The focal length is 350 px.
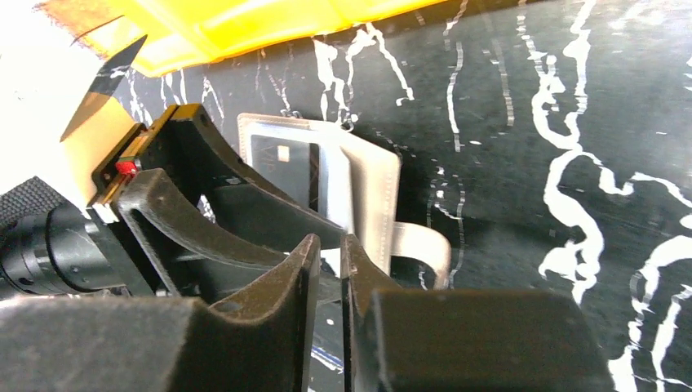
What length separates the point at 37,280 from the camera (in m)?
0.168

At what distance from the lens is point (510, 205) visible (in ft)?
0.592

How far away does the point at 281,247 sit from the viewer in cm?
22.4

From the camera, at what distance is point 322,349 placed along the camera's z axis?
33.3cm

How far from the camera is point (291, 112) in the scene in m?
0.263

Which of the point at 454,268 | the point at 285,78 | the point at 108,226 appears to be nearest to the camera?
the point at 108,226

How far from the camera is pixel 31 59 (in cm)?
11.3

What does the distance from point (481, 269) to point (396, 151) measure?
84 millimetres

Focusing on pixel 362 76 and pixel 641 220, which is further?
pixel 362 76

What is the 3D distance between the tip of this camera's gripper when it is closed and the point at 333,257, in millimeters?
92

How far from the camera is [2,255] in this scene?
16.3 cm

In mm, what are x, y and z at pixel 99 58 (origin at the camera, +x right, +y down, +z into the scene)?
(-81, -46, 114)

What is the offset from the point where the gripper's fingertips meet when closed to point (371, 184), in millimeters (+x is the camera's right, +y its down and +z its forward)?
(23, -26, 62)

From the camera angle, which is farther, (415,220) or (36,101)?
(415,220)

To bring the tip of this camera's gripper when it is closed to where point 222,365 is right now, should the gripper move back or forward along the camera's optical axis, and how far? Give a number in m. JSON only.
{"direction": "back", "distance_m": 0.104}

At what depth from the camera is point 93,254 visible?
0.164 metres

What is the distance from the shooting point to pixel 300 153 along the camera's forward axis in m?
0.245

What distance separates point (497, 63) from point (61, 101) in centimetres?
17.8

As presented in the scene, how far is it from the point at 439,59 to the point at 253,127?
156 mm

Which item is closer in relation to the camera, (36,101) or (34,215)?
(36,101)

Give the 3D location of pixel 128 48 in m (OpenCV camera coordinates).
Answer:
(-0.079, -0.055, 0.127)

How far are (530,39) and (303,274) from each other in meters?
0.141

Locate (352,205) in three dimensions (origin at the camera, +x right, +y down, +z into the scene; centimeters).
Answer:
(0.4, 0.3, 22.0)

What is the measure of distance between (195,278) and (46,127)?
8.8cm

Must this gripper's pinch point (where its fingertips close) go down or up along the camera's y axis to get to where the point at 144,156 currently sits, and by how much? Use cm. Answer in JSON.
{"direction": "up", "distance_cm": 3.6}

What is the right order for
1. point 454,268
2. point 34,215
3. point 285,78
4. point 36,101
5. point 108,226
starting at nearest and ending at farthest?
point 36,101, point 108,226, point 34,215, point 454,268, point 285,78

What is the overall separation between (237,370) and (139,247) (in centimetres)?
13.0
